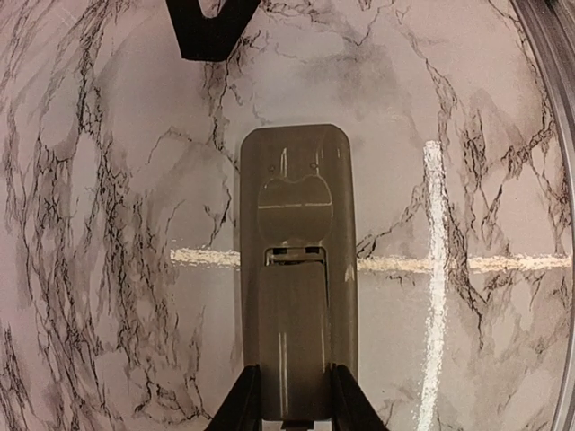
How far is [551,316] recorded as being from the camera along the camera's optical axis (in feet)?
0.39

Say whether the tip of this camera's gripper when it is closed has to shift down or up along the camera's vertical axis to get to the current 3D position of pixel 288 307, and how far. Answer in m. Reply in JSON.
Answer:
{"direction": "up", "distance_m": 0.024}

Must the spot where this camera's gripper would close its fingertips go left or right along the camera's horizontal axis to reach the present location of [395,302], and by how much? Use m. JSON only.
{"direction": "right", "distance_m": 0.046}

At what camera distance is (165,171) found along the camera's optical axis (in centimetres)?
15.2

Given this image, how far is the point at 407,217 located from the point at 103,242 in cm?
16.4

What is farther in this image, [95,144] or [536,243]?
[95,144]

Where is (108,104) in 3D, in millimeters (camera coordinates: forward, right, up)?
(165, -122, 77)

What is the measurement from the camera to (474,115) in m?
0.14

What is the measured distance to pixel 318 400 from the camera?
0.275 feet

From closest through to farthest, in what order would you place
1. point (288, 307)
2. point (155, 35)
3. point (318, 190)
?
point (288, 307) → point (318, 190) → point (155, 35)

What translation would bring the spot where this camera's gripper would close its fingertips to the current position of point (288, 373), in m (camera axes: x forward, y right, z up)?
(-0.004, -0.002, 0.005)

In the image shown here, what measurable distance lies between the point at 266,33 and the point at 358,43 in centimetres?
5.5

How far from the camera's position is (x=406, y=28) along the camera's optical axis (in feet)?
0.49

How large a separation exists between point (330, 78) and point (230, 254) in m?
0.10

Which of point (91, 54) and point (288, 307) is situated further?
point (91, 54)

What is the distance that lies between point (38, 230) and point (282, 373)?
0.19 meters

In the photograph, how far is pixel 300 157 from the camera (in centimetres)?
12.3

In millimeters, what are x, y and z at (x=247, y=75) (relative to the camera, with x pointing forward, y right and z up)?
(155, -25, 81)

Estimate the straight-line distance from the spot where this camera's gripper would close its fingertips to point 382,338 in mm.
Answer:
55

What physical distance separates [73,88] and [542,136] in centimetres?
31.9

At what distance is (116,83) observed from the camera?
16.6 cm

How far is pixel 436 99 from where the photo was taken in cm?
14.2

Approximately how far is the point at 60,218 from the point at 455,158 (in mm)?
237

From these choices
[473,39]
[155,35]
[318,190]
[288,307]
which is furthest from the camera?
[155,35]

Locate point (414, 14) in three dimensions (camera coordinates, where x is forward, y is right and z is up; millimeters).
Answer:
(150, 77, 131)

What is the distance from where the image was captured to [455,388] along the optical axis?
122mm

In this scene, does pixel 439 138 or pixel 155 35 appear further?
pixel 155 35
